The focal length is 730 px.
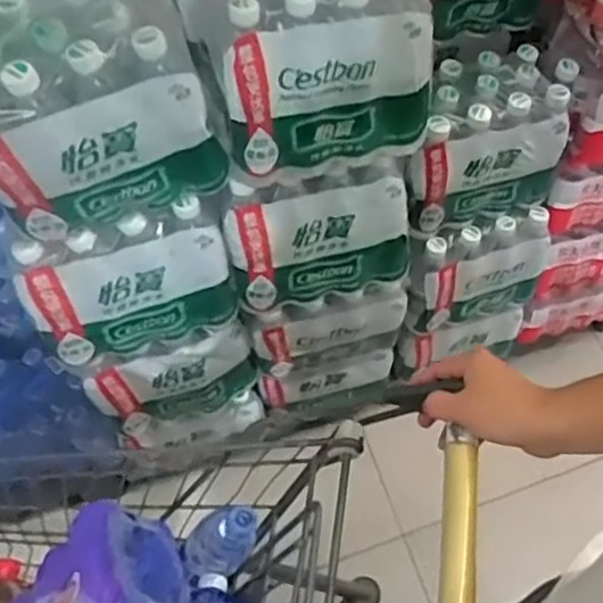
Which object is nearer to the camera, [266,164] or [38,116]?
[38,116]

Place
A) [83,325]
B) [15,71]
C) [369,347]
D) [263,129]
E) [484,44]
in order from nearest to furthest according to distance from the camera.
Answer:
1. [15,71]
2. [263,129]
3. [83,325]
4. [484,44]
5. [369,347]

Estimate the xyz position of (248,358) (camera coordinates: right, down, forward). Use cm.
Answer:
(-8.4, 9.4, 121.9)

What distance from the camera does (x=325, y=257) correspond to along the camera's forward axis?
1030mm

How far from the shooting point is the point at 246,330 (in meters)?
1.164

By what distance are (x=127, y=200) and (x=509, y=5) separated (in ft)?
2.166

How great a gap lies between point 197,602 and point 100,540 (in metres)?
0.129

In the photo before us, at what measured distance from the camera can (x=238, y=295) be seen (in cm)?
105.9

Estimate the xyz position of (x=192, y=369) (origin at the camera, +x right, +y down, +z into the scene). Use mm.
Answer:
(-164, 104, 1157)

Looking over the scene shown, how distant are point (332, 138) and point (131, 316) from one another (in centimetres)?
36.2

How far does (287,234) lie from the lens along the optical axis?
98.5cm

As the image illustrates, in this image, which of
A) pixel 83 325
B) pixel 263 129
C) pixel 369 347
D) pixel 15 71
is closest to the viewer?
pixel 15 71

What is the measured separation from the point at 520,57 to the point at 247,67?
505 mm

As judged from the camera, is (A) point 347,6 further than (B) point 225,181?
No

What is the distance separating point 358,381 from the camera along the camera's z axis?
143.8 centimetres

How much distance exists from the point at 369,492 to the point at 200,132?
0.984 metres

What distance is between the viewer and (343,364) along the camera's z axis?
135.9cm

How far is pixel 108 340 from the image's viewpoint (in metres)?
1.025

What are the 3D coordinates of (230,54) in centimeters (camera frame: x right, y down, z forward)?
(-7.3, -26.0, 77.1)

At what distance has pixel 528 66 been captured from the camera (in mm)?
1060

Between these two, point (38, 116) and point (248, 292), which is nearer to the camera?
point (38, 116)

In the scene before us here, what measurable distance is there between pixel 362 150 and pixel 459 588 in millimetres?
565

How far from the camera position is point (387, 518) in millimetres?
1535
